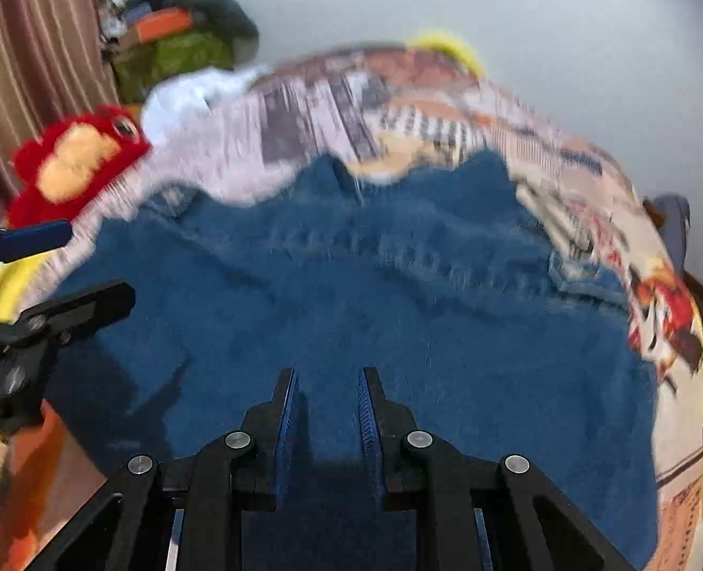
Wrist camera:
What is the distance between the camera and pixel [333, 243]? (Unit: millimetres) Its depth is about 188mm.
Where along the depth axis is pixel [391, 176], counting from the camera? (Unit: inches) Pixel [391, 176] sits about 12.0in away.
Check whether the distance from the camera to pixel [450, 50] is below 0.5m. no
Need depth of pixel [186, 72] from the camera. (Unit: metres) About 1.076m.
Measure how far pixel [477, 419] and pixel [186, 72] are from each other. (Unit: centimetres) roughly 157.7cm
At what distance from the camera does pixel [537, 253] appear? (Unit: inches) Estimated at 7.3in.
